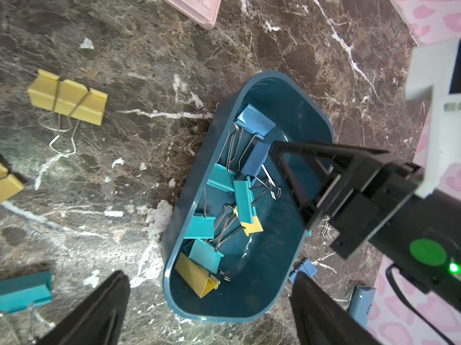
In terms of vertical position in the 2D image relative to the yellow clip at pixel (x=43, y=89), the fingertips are further down.
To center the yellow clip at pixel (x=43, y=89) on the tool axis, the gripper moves 12.9 centimetres left and 7.4 centimetres up.
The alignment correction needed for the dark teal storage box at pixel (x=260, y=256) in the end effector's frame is 7.1 centimetres right and 13.1 centimetres down.
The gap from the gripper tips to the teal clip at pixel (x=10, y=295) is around 18.4 centimetres.
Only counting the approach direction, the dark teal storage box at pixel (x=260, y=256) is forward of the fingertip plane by 12.7 centimetres.
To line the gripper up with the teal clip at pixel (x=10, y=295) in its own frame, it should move 16.5 centimetres left and 7.1 centimetres down.
